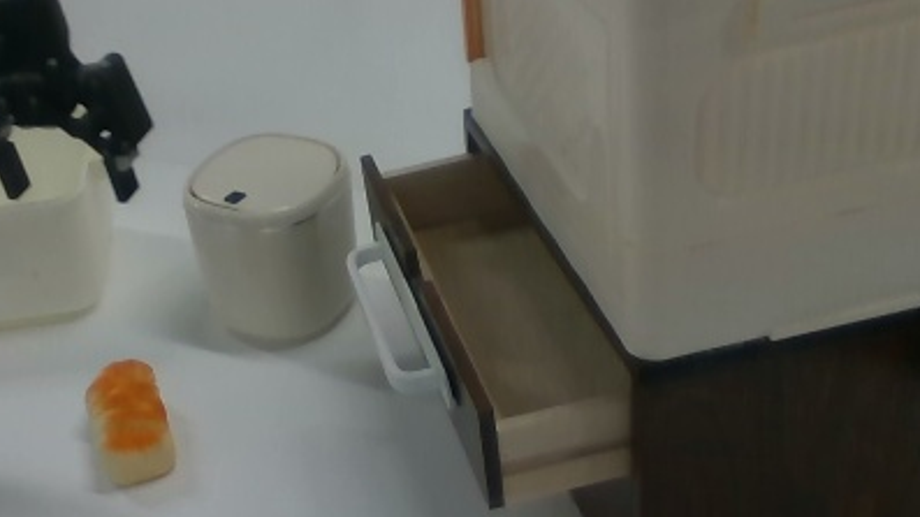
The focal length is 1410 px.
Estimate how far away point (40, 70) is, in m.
0.90
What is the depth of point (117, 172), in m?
0.94
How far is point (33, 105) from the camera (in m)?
0.91
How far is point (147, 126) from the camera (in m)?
0.92
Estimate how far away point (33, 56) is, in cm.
88.0
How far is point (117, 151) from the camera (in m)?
0.92
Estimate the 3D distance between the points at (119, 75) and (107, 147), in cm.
5.0
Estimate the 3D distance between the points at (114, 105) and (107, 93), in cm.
0.9
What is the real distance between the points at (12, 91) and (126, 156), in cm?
8.5
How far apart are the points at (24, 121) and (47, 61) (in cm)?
5.6
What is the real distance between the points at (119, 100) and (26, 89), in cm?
6.6
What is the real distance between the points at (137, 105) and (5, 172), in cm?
12.4
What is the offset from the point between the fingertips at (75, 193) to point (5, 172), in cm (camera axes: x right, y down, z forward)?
-4.8, -1.4, -0.1
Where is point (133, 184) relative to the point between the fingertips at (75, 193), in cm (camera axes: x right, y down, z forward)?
4.4, -0.5, -3.6
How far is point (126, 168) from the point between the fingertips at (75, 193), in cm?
6.2
